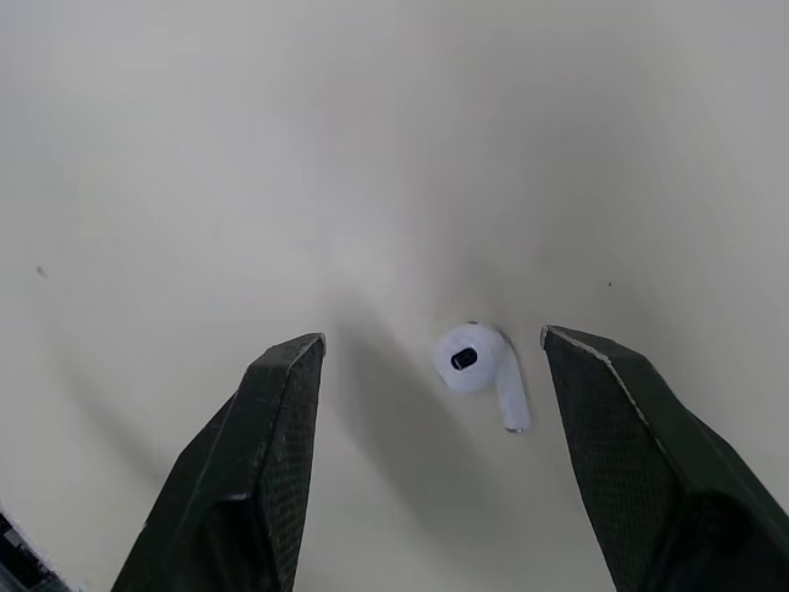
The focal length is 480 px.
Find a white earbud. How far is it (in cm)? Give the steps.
Location: (475, 358)
Edge pixels: (443, 338), (526, 397)
Span in the image = sqrt((526 - 443)^2 + (397 - 338)^2) = 102 px
Real span: about 2.3 cm
Distance = focal length * real span / span in the image = 480 * 2.3 / 102 = 10.8 cm
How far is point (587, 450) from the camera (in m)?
0.081
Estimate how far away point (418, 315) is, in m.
0.113
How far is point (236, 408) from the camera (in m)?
0.069
